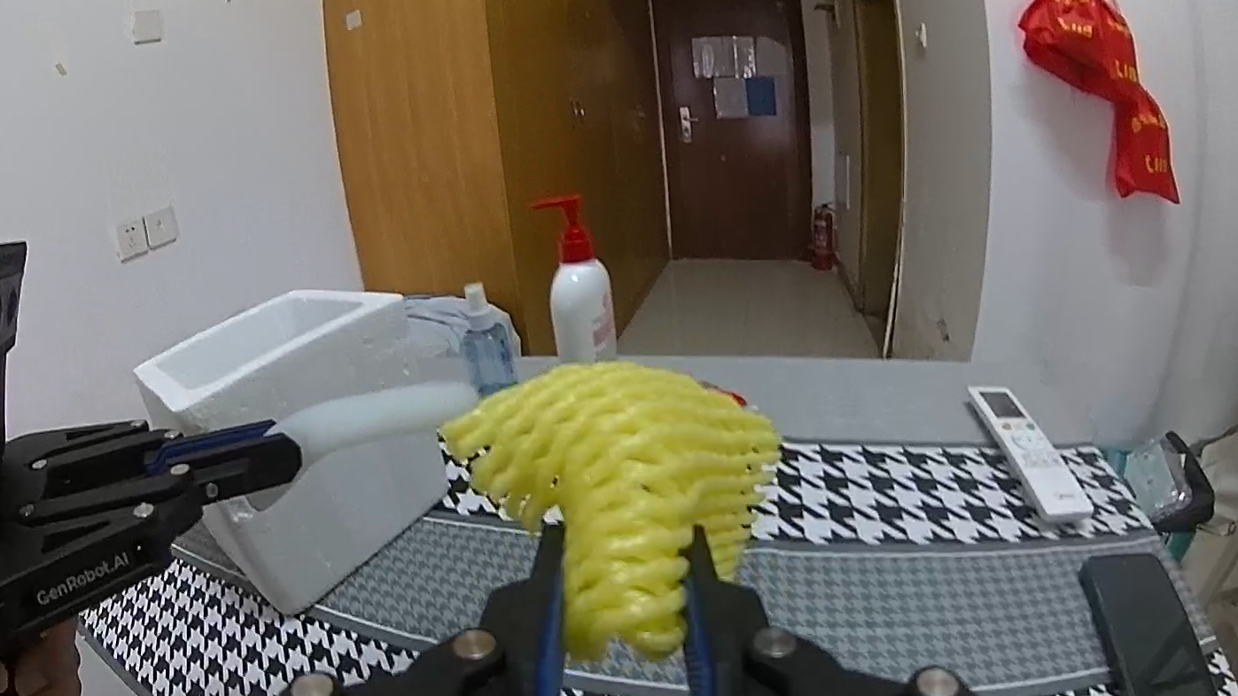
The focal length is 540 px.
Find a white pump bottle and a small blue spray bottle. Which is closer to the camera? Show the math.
White pump bottle: pixel (584, 321), depth ≈ 41.6 cm
Small blue spray bottle: pixel (486, 356), depth ≈ 48.7 cm
Depths: 41.6 < 48.7
Closer: white pump bottle
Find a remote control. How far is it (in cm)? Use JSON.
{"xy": [1027, 451], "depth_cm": 34.2}
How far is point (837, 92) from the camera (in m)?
2.857
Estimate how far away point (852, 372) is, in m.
0.524
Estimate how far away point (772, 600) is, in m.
0.287
